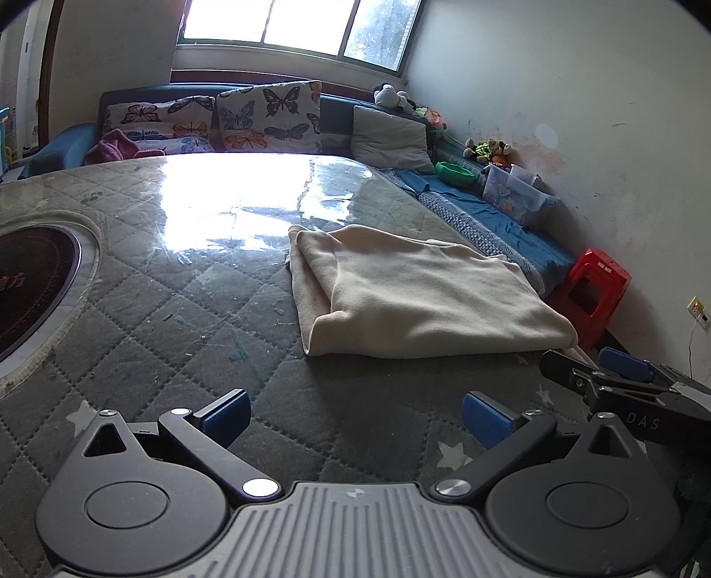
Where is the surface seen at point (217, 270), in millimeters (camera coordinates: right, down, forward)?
(-116, -35, 261)

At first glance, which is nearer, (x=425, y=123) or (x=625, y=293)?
(x=625, y=293)

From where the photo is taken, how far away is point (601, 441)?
74mm

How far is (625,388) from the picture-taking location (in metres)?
0.133

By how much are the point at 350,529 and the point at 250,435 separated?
0.127m

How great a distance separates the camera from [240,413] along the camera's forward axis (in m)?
0.120

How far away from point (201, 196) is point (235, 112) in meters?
1.483

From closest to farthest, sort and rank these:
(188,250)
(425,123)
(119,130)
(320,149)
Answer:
(188,250) < (119,130) < (320,149) < (425,123)

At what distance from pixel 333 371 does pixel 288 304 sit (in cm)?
6.8

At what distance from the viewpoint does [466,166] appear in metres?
2.017

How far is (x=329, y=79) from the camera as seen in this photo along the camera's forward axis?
2222 mm

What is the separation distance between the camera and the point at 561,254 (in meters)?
1.550

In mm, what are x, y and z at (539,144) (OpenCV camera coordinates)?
(1169, -1060, 1674)

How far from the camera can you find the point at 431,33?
2057 mm

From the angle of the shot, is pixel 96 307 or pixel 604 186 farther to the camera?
pixel 604 186

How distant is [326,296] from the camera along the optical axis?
252mm

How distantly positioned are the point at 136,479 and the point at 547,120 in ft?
7.630

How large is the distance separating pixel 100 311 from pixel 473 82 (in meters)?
2.672

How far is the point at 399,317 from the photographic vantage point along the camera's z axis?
9.11 inches

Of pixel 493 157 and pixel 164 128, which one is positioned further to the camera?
pixel 493 157

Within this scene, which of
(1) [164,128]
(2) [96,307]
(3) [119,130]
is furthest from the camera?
(1) [164,128]

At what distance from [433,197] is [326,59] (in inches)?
63.60

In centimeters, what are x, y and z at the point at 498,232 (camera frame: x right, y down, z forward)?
(70.3, -39.1, 149.6)
